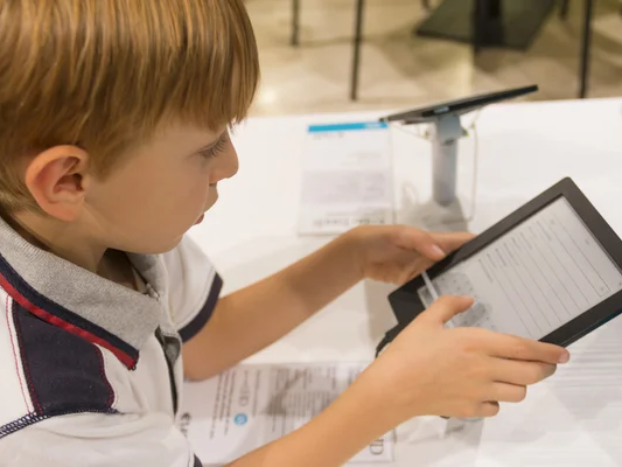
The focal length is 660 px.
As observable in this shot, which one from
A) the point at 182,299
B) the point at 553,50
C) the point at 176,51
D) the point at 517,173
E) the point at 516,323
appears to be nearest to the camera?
the point at 176,51

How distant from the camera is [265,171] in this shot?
1.02 meters

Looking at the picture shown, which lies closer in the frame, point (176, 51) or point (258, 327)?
point (176, 51)

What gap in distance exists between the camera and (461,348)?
1.95 ft

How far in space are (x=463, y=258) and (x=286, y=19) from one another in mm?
1936

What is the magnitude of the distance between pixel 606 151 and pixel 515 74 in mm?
1193

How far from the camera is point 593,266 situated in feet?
2.00

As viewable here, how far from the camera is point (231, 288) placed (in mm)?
862

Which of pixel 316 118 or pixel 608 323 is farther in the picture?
pixel 316 118

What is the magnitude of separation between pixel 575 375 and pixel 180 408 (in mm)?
428

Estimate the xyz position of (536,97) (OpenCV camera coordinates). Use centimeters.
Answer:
(67, -40, 195)

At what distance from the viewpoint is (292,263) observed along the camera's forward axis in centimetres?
86

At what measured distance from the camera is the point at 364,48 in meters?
2.26

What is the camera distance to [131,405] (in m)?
0.56

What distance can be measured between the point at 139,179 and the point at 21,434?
0.65 feet

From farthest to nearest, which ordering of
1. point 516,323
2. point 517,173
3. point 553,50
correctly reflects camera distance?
point 553,50 → point 517,173 → point 516,323

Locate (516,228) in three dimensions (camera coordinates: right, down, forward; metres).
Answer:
(0.22, -0.01, 0.70)

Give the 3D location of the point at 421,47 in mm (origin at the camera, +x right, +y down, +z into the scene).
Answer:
(376, -632, 2237)

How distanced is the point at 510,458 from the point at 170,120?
452 millimetres

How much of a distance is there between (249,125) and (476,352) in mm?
641

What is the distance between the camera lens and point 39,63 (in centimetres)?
41

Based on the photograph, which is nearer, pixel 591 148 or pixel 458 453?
pixel 458 453

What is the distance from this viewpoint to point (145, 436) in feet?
1.78
